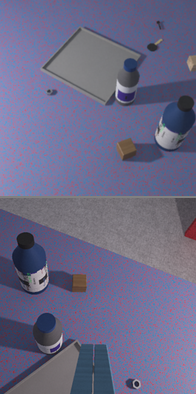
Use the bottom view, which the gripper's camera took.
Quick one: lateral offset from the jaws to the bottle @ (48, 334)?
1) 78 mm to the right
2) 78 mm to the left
2
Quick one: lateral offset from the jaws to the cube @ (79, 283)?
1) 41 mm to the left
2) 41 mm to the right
1
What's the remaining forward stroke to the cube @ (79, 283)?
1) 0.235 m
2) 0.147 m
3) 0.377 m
3
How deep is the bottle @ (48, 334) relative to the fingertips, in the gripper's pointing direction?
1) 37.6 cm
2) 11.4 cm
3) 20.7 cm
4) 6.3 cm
3
